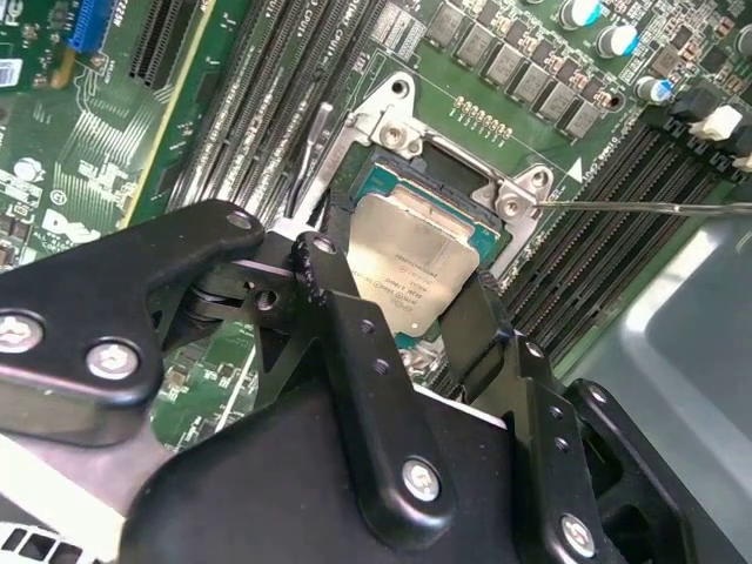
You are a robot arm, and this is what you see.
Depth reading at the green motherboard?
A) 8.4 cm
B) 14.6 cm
B) 14.6 cm
